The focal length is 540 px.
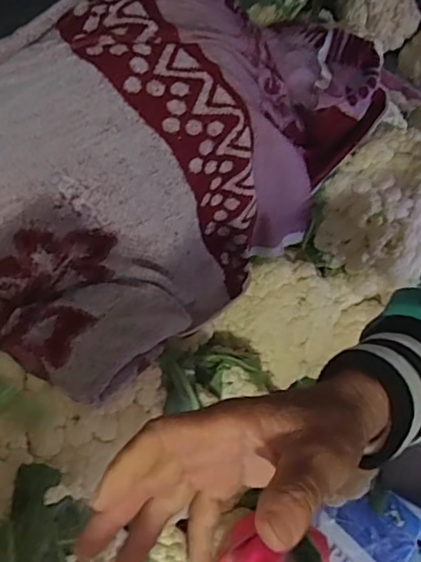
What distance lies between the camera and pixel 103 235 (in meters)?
0.489

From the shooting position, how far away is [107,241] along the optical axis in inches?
19.53

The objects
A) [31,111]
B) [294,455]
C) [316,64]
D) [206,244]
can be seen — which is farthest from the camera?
[316,64]

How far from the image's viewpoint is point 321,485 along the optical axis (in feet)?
0.790

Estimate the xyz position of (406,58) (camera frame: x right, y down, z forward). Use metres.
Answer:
(0.413, -0.474, 1.177)

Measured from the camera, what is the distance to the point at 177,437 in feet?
0.847

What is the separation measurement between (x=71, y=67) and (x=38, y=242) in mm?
153

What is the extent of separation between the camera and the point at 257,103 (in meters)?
0.593

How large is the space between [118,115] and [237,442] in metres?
0.315

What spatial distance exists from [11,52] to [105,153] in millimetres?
127

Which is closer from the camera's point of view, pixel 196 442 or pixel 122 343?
pixel 196 442

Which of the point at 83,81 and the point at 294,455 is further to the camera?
the point at 83,81

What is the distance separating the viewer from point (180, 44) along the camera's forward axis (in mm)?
484

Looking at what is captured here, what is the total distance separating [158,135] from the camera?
0.483 meters

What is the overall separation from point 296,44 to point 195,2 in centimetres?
23.7

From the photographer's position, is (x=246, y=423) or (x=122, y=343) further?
(x=122, y=343)

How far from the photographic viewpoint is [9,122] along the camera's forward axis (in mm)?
429

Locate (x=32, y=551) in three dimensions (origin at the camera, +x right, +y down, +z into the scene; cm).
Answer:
(-11.2, 16.8, 34.0)

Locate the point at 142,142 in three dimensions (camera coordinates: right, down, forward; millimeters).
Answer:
(-61, -124, 479)

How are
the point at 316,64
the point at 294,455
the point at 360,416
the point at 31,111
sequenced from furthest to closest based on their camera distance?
the point at 316,64, the point at 31,111, the point at 360,416, the point at 294,455

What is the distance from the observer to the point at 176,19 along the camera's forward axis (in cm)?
48.6

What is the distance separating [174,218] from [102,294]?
108mm

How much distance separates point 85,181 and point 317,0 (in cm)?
85.9
